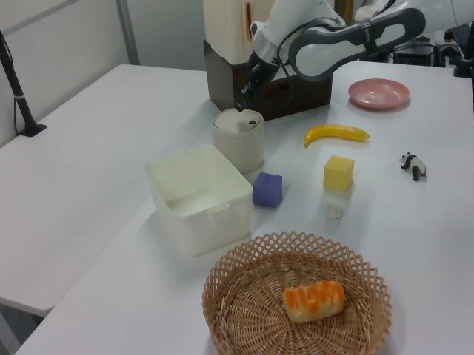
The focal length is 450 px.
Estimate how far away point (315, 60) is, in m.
0.88
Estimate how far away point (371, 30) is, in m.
0.84
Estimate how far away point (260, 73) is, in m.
1.05
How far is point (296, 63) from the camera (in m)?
0.91
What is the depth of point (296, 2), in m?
0.91
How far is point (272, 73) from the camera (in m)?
1.05
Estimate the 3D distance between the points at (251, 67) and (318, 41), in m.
0.22
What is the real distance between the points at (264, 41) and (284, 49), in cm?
5.0
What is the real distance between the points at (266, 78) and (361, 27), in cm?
28.0
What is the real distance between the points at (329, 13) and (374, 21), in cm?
12.9
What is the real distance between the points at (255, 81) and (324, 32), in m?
0.23
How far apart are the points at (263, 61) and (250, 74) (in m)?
0.04
